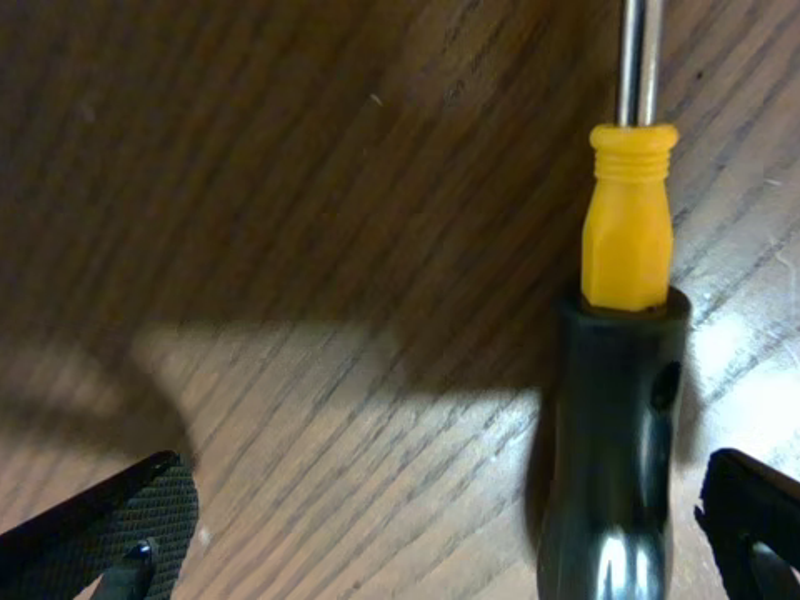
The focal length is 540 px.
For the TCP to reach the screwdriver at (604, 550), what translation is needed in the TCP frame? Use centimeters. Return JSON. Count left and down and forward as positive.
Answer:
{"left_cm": -2.6, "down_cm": 0.0, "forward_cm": -1.1}
